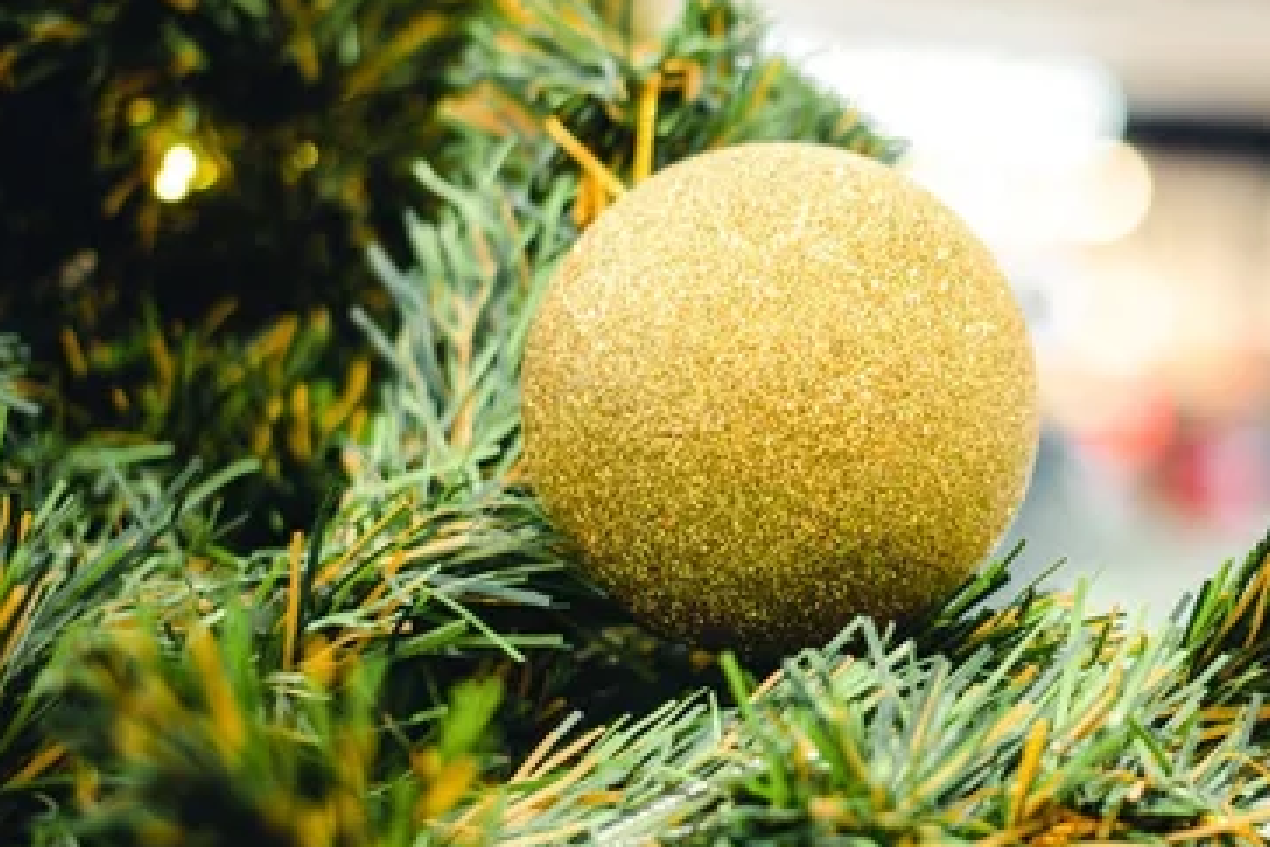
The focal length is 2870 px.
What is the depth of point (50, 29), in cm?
50.2
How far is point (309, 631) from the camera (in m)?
0.442
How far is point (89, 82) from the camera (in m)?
0.514
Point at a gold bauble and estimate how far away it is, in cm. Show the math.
Position in the image: (778, 397)
Edge pixels: (523, 425), (1033, 369)
Size in the image = sqrt((1033 - 523)^2 + (425 - 369)^2) = 513 px
Real size: about 8.0 cm
Depth = focal length * real size / size in the image = 2870 * 8.0 / 513 = 44.8 cm
